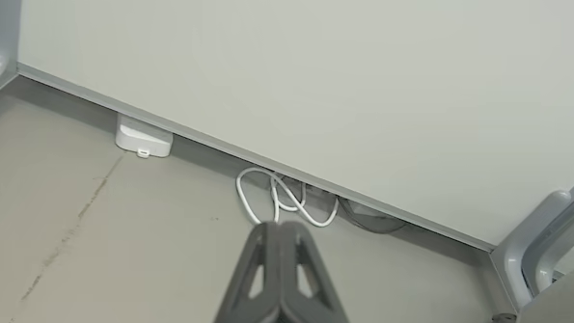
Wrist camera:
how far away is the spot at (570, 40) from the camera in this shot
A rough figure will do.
about 26 in
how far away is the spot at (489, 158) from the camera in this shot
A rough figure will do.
about 31 in
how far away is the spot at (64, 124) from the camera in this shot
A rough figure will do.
about 31 in
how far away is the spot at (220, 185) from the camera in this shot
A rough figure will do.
about 33 in
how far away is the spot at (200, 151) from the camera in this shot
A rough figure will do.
about 35 in
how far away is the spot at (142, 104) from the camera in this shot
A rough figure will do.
about 30 in
